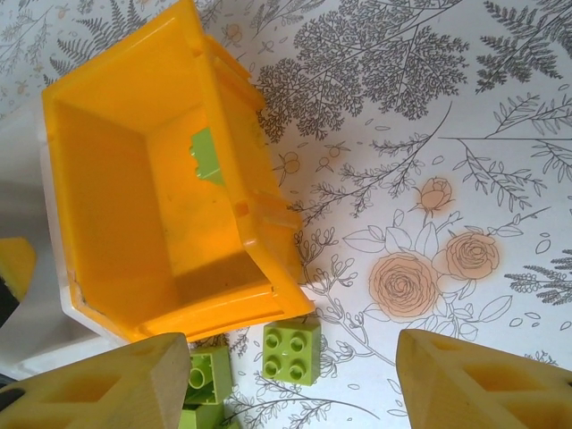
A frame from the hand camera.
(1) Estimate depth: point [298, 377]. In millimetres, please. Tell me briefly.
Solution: The camera is separated from point [298, 377] by 203 millimetres.
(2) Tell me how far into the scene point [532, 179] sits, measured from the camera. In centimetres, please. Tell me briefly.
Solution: Point [532, 179] appears at a camera distance of 18.5 centimetres.
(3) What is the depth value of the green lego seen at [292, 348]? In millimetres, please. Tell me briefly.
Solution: In this image, the depth of the green lego seen at [292, 348] is roughly 205 millimetres.
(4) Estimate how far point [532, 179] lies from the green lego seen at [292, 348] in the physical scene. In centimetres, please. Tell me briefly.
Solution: The straight-line distance between the green lego seen at [292, 348] and point [532, 179] is 16.2 centimetres.
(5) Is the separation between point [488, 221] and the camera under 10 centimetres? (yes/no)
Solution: No
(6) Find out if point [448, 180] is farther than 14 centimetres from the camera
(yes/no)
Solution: Yes
